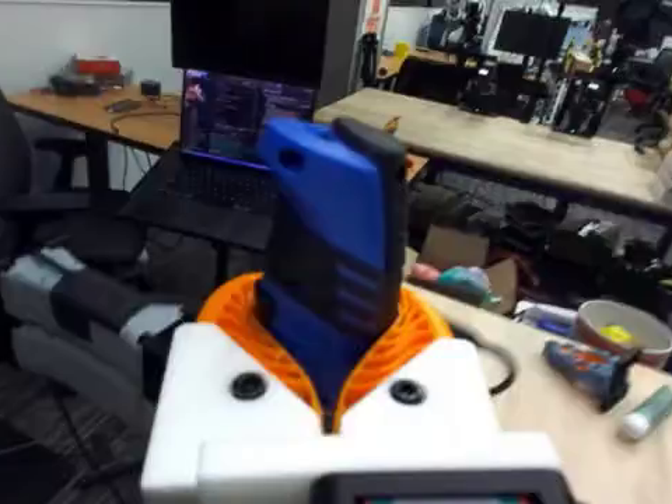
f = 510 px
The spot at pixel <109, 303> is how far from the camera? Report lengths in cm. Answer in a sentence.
The z-distance from the camera to the spot at pixel <109, 303> is 43.0 cm.
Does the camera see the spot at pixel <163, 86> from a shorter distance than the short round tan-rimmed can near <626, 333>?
No
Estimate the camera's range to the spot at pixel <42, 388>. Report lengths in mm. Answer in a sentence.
The spot at pixel <42, 388> appears at a camera distance of 1673 mm.
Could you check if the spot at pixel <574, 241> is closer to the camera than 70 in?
No
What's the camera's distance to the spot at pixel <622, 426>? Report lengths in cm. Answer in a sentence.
From where the picture was taken, the spot at pixel <622, 426> is about 68.3 cm away.
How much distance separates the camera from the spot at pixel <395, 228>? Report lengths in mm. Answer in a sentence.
The z-distance from the camera to the spot at pixel <395, 228> is 159 mm.
